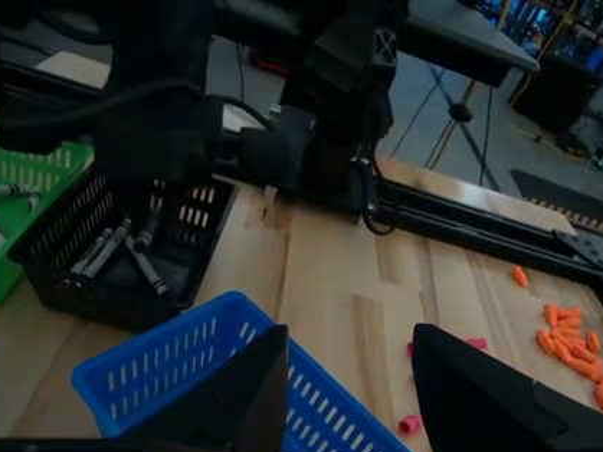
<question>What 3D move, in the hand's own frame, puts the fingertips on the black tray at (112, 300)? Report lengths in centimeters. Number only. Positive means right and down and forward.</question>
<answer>-13.2, 6.8, 16.7</answer>
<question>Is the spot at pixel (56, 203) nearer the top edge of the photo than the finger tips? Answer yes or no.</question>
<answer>yes</answer>
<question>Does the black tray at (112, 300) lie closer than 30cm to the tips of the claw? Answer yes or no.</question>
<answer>yes</answer>
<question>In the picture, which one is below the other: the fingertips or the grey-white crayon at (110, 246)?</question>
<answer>the fingertips</answer>
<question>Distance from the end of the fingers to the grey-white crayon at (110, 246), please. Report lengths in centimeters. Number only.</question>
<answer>30.2</answer>
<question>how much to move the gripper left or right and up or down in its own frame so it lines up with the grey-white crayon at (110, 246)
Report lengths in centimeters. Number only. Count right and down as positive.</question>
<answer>-16.5, 6.0</answer>
